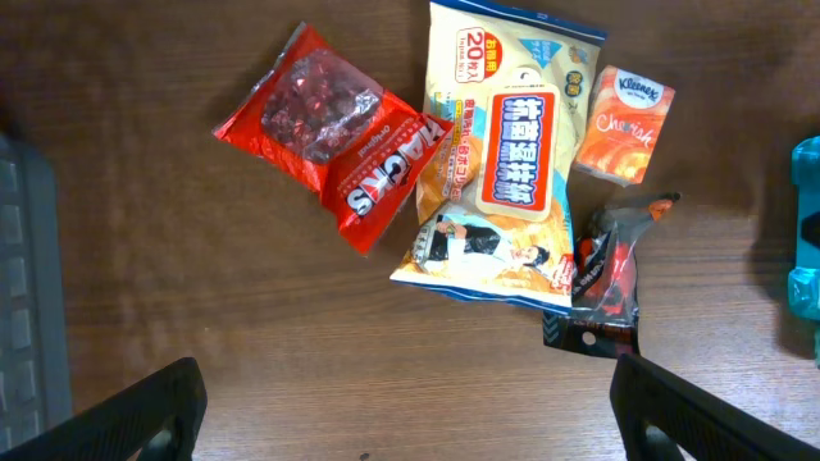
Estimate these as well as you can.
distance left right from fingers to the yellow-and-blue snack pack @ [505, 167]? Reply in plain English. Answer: From here, 6.7 centimetres to the right.
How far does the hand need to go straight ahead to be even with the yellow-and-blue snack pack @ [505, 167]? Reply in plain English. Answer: About 21.1 centimetres, forward only.
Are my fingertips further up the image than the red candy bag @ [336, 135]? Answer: No.
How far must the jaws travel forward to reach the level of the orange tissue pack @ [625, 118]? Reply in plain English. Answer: Close to 23.4 centimetres.
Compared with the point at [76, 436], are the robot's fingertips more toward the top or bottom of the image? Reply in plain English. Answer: The robot's fingertips are closer to the top edge than the point at [76, 436].
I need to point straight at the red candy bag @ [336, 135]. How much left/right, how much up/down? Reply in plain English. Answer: Approximately 5.4 centimetres to the left and 0.1 centimetres up.
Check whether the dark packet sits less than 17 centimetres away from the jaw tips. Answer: no
